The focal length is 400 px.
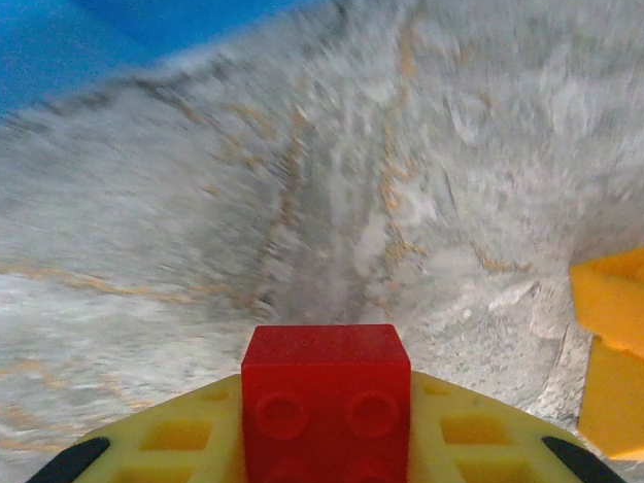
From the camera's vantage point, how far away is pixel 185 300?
11.2 cm

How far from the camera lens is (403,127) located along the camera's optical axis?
10.9 cm

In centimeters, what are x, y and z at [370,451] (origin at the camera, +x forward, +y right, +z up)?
(7.7, 0.9, -4.1)

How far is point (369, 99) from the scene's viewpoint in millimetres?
107

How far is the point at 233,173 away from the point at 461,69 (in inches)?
2.65

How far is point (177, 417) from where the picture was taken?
2.80 inches

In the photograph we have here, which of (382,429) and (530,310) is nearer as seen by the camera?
(382,429)

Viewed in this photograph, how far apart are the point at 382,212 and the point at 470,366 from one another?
0.177 feet

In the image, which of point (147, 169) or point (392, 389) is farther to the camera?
point (147, 169)

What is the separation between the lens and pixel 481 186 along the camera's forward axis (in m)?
0.11

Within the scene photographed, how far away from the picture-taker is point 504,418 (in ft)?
0.23

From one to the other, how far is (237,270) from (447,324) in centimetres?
6.3

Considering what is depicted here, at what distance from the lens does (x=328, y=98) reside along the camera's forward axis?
0.350ft

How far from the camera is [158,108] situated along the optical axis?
4.10 inches

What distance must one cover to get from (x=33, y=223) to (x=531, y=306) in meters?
0.14

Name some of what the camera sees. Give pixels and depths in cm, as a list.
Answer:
- orange-yellow brick (614, 344): 11.1 cm
- red brick (325, 397): 7.6 cm

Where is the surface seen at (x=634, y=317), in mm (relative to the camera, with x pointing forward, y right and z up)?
(99, 77, -19)
